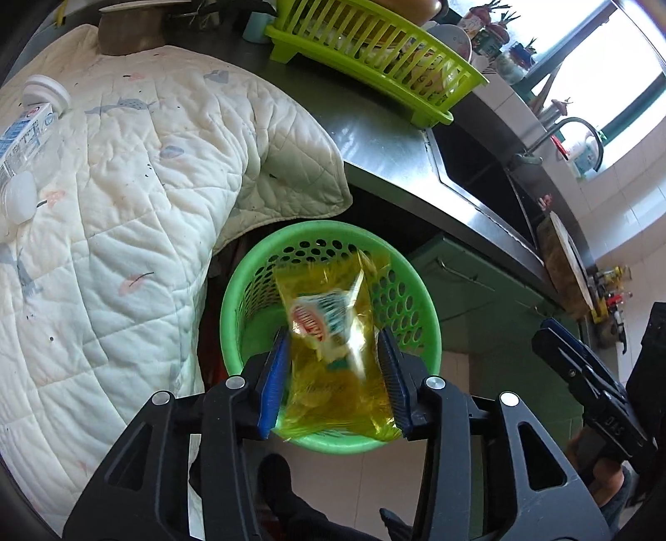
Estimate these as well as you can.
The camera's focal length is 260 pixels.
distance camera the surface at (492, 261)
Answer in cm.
45.0 cm
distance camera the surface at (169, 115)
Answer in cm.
18.7 cm
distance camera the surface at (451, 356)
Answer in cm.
122.7 cm
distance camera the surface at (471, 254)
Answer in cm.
42.6 cm
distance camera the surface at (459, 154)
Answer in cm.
71.6 cm
